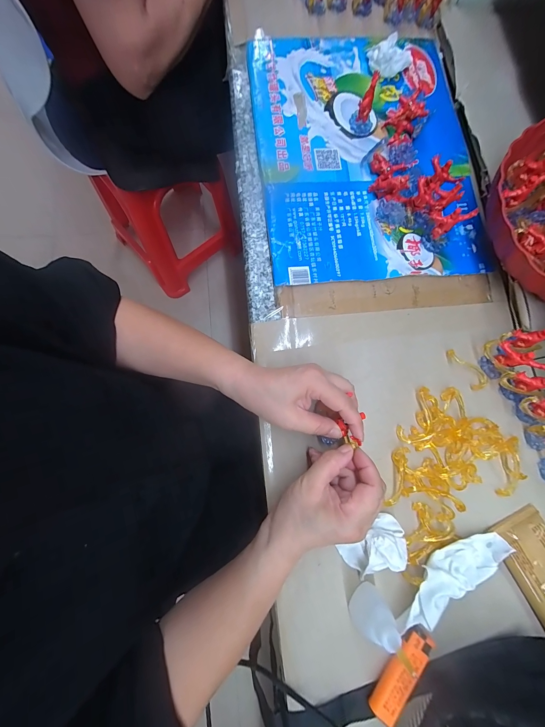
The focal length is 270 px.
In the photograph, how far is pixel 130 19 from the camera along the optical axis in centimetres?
37.9

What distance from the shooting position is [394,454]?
30.1cm

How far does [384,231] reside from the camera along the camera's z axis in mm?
355

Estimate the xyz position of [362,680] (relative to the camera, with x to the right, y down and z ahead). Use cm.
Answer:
(8.5, 30.2, 25.8)

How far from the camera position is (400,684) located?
0.814ft

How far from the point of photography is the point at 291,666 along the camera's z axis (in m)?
0.264

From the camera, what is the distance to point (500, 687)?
0.792ft

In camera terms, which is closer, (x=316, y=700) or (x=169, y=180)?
(x=316, y=700)

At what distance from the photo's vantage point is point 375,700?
0.250 m

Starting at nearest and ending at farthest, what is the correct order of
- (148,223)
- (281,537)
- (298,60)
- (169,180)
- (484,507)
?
1. (281,537)
2. (484,507)
3. (298,60)
4. (169,180)
5. (148,223)

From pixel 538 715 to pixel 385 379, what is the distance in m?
0.294

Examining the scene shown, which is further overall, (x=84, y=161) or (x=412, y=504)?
(x=84, y=161)

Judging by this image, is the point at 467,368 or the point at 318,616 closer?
the point at 318,616

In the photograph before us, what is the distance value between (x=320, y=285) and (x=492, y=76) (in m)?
0.428

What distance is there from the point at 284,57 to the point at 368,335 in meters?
0.434

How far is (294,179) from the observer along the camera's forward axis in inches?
14.21

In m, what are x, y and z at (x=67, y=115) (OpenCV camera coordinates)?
(-0.473, -0.573, 0.624)

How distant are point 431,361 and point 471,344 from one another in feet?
0.192

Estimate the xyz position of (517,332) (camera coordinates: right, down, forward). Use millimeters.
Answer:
(278, -36, 308)

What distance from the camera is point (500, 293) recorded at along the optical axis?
0.354 m

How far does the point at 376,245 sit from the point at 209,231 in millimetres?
1053

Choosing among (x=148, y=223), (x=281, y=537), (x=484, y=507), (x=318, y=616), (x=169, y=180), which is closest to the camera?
(x=281, y=537)

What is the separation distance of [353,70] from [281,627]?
0.726 meters
